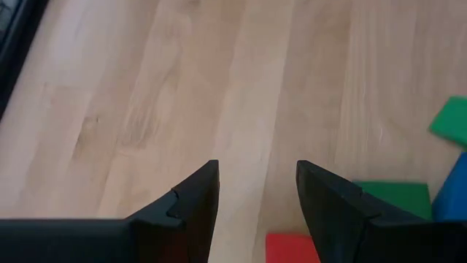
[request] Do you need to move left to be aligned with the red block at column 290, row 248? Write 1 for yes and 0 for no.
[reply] 0
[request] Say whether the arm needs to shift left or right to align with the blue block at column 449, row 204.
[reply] right
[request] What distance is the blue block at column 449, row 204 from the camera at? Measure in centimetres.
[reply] 13.6
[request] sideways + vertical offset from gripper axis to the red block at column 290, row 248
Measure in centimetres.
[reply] right: 2.8 and down: 7.3
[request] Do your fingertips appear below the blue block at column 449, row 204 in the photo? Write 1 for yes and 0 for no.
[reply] 0
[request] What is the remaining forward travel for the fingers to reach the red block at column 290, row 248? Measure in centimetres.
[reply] 2.8
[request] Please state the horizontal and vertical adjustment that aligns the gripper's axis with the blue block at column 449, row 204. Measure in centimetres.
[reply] right: 11.5 and down: 2.9
